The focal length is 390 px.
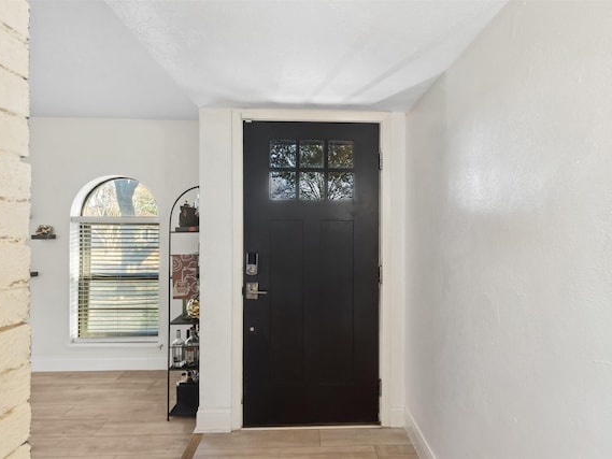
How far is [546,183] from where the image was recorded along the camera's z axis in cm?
117

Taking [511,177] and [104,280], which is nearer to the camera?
[511,177]

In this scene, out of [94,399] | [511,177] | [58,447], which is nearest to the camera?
[511,177]

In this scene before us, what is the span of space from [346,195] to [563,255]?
1768 mm

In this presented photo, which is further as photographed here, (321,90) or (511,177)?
(321,90)

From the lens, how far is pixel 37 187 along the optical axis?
380 centimetres

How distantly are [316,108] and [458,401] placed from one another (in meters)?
1.97

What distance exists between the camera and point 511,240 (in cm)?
137

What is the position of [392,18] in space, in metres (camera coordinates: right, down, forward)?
(0.34, -0.83, 1.52)

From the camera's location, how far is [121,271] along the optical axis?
13.0 ft

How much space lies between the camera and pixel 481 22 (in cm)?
152

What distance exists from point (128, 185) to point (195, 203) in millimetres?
1055

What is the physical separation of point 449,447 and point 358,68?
197cm

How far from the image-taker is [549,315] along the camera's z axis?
1159mm

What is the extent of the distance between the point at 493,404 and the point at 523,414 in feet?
0.69

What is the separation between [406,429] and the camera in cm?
266

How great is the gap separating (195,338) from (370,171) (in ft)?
6.04

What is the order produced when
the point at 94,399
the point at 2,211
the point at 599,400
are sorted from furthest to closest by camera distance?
1. the point at 94,399
2. the point at 599,400
3. the point at 2,211

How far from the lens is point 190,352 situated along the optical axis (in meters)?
3.02

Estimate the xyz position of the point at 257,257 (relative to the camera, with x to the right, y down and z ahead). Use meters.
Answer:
(-0.34, 0.20, 2.76)

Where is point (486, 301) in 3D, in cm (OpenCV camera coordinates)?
(73, 29, 156)

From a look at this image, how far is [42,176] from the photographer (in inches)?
150

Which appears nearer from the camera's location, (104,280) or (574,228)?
(574,228)
